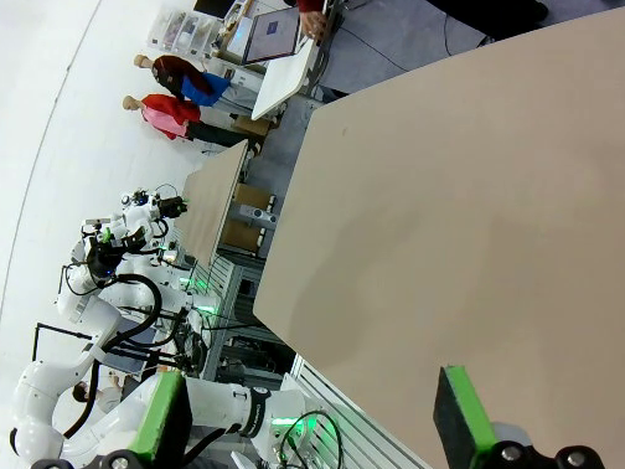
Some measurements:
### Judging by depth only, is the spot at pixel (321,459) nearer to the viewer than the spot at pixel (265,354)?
yes

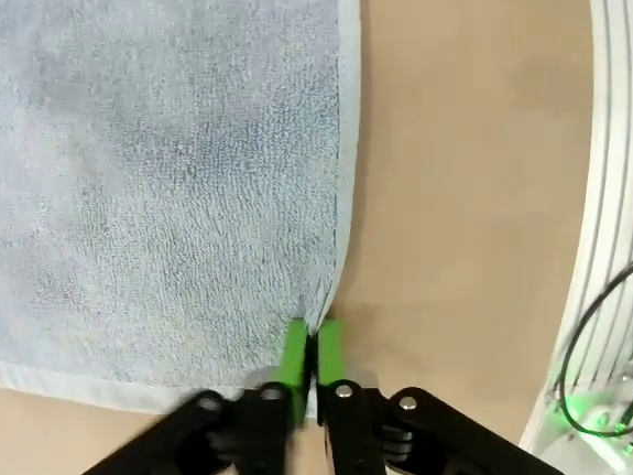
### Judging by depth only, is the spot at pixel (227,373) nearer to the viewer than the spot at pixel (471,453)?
no

